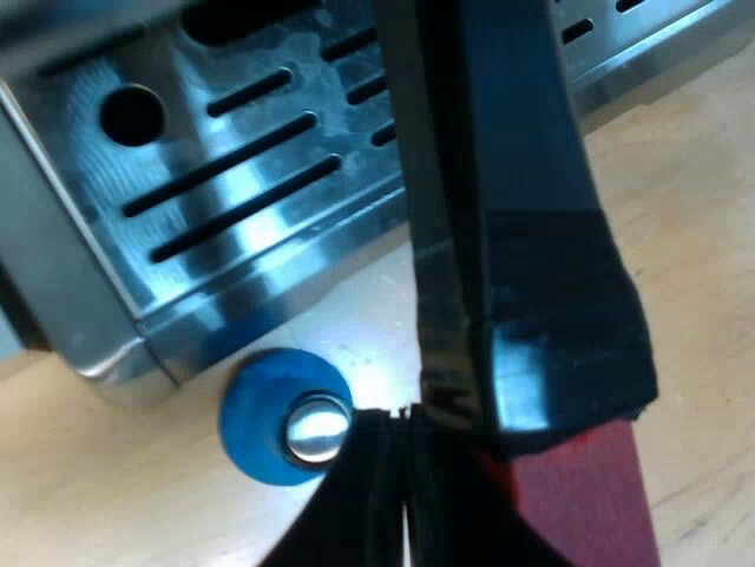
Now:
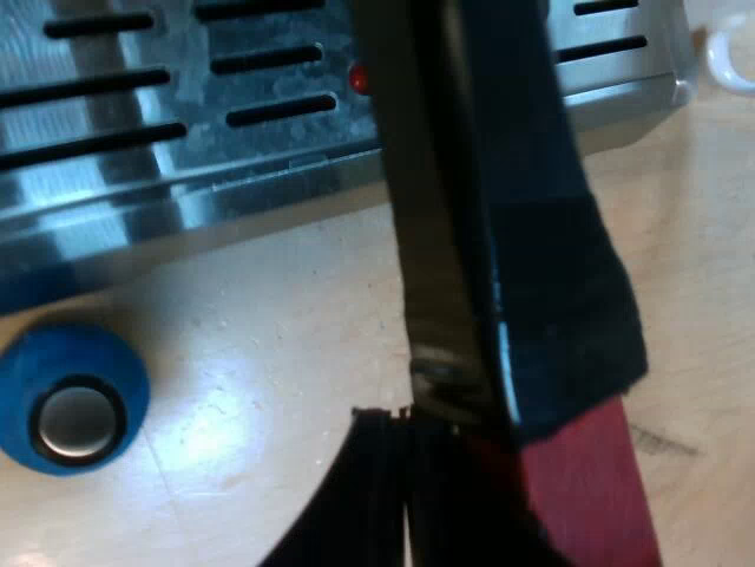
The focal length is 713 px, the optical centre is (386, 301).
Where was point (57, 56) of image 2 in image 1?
[223, 130]
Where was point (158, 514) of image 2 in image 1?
hidden
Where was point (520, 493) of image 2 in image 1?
on the gripper
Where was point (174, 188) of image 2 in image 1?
[342, 214]
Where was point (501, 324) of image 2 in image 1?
moved
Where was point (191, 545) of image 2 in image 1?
hidden
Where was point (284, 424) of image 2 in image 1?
hidden
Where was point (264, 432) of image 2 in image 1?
hidden
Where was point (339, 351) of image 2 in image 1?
hidden
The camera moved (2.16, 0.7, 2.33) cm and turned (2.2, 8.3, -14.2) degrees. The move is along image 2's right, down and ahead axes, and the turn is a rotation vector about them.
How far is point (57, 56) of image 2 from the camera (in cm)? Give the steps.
In image 1: (223, 130)
Lens distortion: small
With the camera's turn undone = (223, 130) rotated by (-2.2, -8.3, 14.2) degrees = (159, 104)
Disparity in x = 159 − 57 = 102 px
Pixels from centre = 159 − 386 = -227 px
Depth = (focal length × move right − pixels from centre × move ahead) ÷ disparity = (713 × 2.16 − (-227) × 2.33) ÷ 102 = (1540.08 − (-528.91)) ÷ 102 = 2068.99 ÷ 102 = 20.3 cm
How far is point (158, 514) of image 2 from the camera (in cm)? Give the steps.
In image 1: hidden, so can't triangulate
Depth ≈ 26.2 cm
